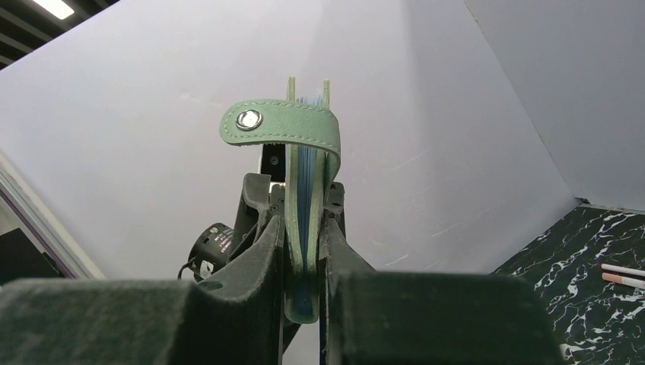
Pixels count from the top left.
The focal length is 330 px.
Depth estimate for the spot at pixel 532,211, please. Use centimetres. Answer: 82.7 centimetres.
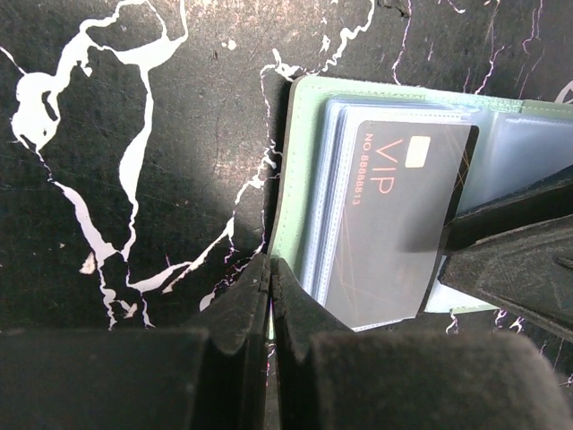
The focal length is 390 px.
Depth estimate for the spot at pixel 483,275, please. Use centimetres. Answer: 13.6 centimetres.
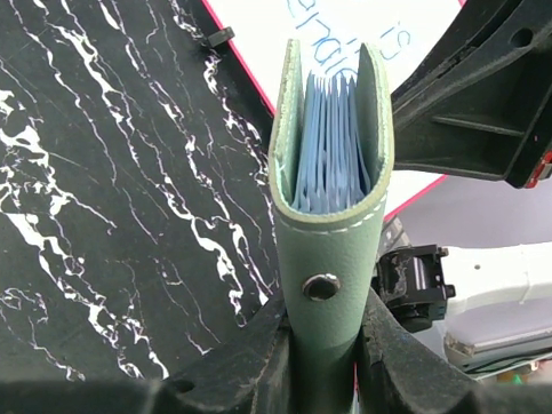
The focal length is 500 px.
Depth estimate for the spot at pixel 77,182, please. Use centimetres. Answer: 40.2 centimetres.
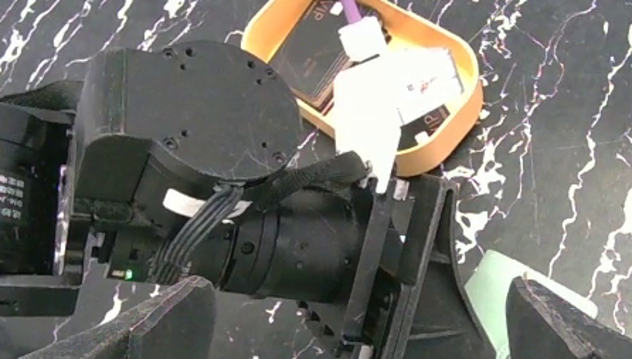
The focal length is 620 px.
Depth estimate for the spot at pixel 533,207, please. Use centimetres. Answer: 39.1 centimetres.
